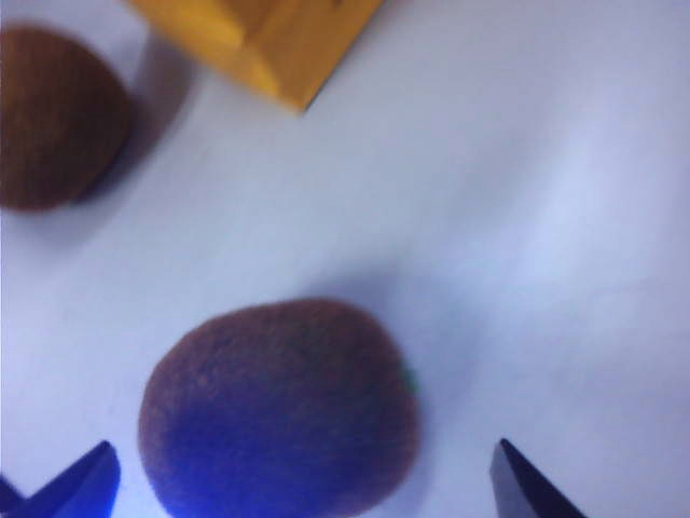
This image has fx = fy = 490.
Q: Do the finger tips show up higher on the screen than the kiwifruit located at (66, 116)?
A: no
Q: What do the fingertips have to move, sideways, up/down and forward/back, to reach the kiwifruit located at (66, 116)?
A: left 93 millimetres / up 34 millimetres / forward 109 millimetres
